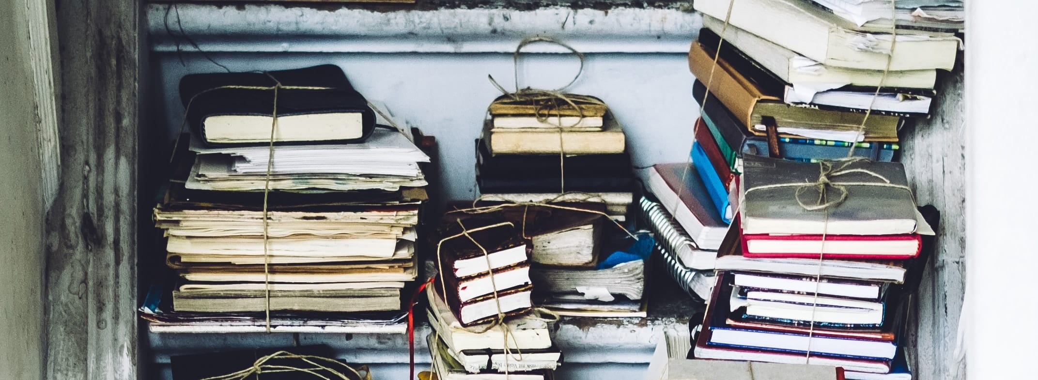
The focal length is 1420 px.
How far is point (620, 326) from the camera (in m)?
1.63
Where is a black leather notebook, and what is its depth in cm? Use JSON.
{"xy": [294, 106], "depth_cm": 156.1}
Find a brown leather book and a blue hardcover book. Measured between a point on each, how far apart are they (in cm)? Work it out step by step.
Brown leather book: pixel (773, 104), depth: about 149.8 cm
Blue hardcover book: pixel (788, 147), depth: about 152.0 cm
Gap in the image plane: about 4.9 cm
Depth gap = 152.0 - 149.8 = 2.2 cm
Straight-line distance = sqrt(gap in the image plane^2 + depth gap^2) = sqrt(4.9^2 + 2.2^2) = 5.4 cm
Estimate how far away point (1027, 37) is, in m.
1.11
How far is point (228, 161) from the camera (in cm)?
158.5
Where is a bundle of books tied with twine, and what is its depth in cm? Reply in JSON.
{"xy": [286, 208], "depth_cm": 154.8}
